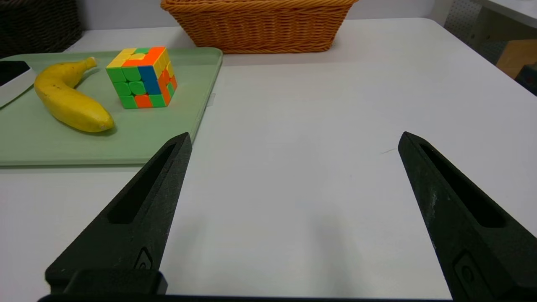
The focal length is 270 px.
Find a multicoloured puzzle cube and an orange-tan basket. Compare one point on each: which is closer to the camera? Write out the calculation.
Multicoloured puzzle cube: at (139, 69), depth ≈ 30.2 cm
Orange-tan basket: at (241, 26), depth ≈ 41.3 cm
Compare the depths: 30.2 < 41.3
Closer to the camera: multicoloured puzzle cube
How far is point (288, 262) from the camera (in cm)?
18.6
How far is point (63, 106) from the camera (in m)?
0.290
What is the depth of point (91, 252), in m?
0.063
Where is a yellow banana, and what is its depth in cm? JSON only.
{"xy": [71, 106], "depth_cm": 28.8}
